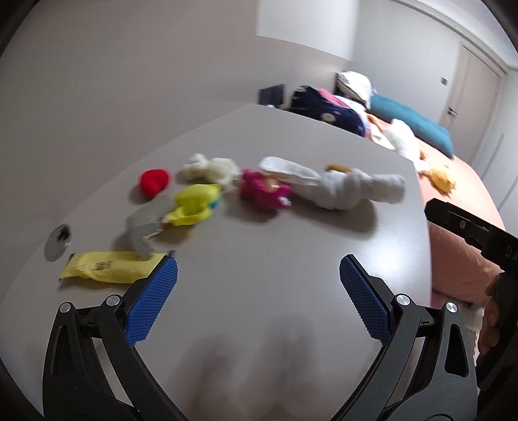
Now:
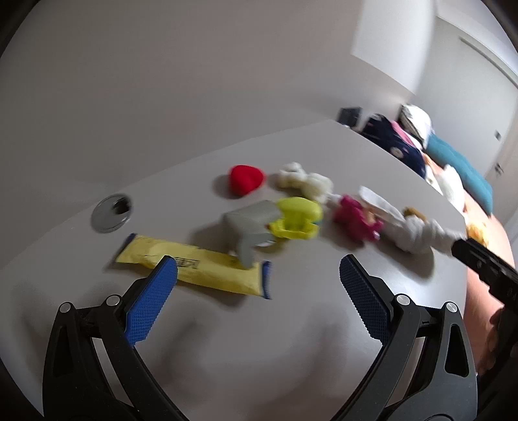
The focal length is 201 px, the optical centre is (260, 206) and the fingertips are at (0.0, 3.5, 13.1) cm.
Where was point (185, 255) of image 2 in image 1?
[103, 259]
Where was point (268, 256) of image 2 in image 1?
[173, 245]
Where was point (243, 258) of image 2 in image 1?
[138, 250]
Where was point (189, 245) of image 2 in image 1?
[108, 251]
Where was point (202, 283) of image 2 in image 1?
[119, 281]
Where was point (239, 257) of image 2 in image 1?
[135, 250]
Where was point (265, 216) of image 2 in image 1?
[160, 209]
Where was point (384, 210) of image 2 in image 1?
[288, 173]
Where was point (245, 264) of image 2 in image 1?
[143, 255]
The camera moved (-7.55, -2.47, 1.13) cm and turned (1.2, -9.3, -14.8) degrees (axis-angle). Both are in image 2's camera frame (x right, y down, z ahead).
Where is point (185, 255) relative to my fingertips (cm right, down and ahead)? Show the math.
Match in image 1: (103, 259)
Lens distortion: too large to triangulate
Estimated depth: about 15.9 cm
Right of the camera: about -6.4 cm
Down from the camera: about 4.2 cm
From the fingertips = (right, down, depth) - fingertips = (-6.4, 4.2, 15.9) - (0.0, 3.5, 13.1) = (-6.4, 0.7, 2.8) cm
If I closed now, would that point be between the fingertips? no
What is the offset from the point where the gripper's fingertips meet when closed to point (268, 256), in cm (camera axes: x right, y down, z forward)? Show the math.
Match in image 1: (173, 245)
Lens distortion: too large to triangulate
Estimated depth: about 20.3 cm
Right of the camera = (x - centre x) * depth / focal length = (268 - 260) * 20.3 / 201 = 0.8 cm
Down from the camera = (y - centre y) * depth / focal length = (256 - 206) * 20.3 / 201 = 5.0 cm
From the fingertips = (right, down, depth) - fingertips = (0.8, 5.0, 20.3) - (0.0, 3.5, 13.1) = (0.8, 1.5, 7.2) cm
If I closed now, would that point be between the fingertips? no
